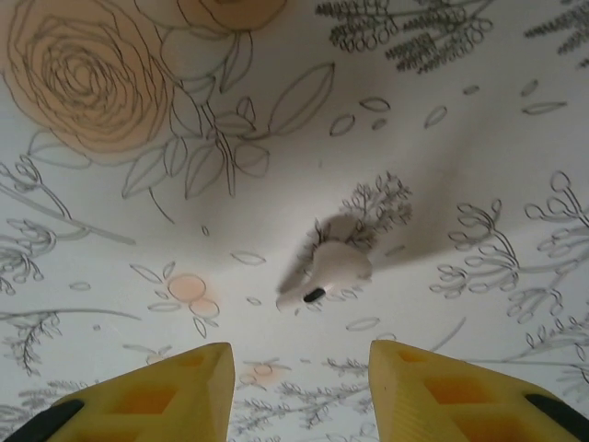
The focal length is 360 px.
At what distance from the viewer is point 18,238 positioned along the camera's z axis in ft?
0.350

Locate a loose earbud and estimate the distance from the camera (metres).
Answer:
[336,267], 0.093 metres

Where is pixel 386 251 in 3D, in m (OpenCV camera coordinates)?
(0.026, 0.009, 0.104)

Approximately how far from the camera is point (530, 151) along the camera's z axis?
0.086 meters

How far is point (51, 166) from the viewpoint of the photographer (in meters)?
0.093

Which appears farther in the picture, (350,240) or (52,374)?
(52,374)

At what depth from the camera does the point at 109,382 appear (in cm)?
7.0

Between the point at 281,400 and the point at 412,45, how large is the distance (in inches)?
5.28

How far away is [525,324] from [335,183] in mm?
83

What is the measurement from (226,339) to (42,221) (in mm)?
68

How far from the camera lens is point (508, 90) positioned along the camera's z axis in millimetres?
79

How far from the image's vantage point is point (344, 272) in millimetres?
93

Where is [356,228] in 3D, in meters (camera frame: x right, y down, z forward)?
(0.016, 0.002, 0.100)

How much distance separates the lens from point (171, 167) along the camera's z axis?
3.62 inches

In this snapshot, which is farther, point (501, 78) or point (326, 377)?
point (326, 377)

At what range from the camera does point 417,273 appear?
107 mm

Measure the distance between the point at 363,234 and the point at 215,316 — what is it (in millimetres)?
58

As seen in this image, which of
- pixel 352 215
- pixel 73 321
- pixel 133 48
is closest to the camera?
pixel 133 48
